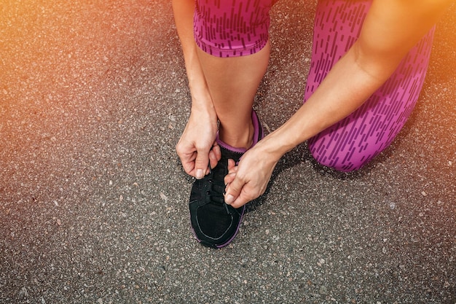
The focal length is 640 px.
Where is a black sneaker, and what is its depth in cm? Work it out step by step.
Location: (213, 203)
Edge pixels: (205, 245), (252, 111)
Apparent size = √((252 − 205)² + (245 − 111)²) = 142 px
Physical size ≈ 25.0 cm
Depth = focal length × physical size / apparent size = 640 × 25.0 / 142 = 112.7 cm
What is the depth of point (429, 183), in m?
1.173
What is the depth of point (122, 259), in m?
1.152
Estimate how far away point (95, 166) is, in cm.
120.5
